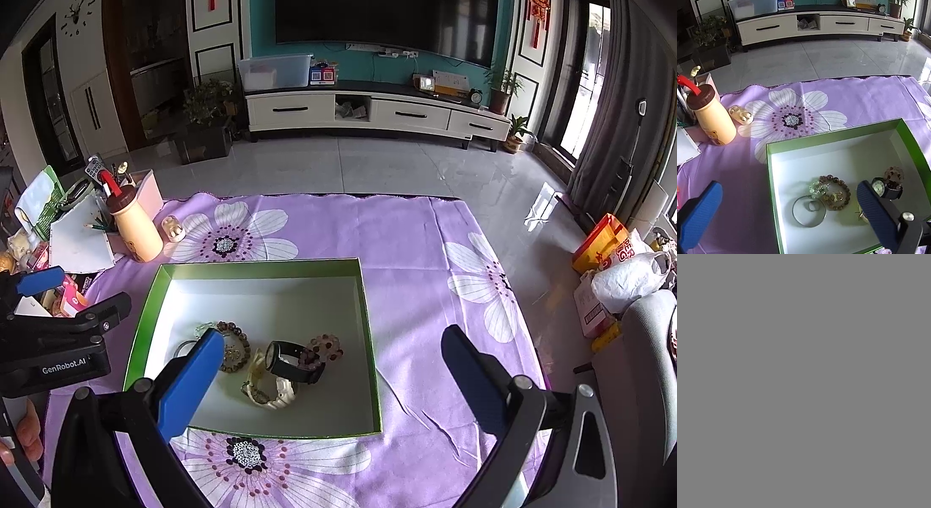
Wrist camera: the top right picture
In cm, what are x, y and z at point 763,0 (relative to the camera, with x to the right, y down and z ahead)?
(-34.7, -122.1, 120.6)

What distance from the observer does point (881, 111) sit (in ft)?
1.36

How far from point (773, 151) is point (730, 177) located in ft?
0.38

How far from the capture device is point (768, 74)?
1315mm

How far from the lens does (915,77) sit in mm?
1327

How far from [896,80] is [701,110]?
0.59 m

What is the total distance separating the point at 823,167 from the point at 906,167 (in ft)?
0.61

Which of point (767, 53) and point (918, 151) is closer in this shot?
point (918, 151)

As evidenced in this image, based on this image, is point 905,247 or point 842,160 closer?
point 905,247

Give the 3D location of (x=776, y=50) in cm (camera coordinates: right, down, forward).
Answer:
(-27.5, -79.9, 157.9)

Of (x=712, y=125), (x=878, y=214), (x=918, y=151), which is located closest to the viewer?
(x=878, y=214)

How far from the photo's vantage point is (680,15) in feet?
6.79

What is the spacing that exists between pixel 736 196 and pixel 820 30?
1781 mm

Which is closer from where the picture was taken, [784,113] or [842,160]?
[842,160]

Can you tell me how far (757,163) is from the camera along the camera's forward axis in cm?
32.7

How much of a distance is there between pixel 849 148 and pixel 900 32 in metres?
2.26

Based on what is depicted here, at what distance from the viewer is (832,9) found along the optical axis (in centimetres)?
144.2

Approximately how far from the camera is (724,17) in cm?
134.1

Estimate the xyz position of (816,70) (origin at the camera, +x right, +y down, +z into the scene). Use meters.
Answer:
(0.115, -0.473, 1.327)

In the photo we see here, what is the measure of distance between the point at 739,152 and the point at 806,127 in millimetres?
164

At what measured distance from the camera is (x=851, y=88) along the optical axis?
472 mm

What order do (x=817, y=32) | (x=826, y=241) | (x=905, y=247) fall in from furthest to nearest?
(x=817, y=32)
(x=826, y=241)
(x=905, y=247)

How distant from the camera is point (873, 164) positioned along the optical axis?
31.8 cm
